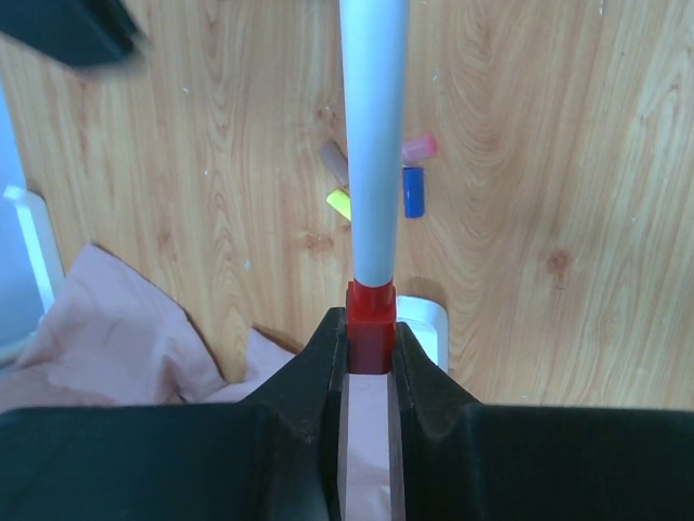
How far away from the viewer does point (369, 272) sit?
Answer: roughly 10.0cm
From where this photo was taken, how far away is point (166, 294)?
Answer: roughly 47.9cm
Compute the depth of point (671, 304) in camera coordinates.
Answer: roughly 23.1cm
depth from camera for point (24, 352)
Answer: roughly 55.7cm
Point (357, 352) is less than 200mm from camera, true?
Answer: yes
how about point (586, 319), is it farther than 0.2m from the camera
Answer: yes
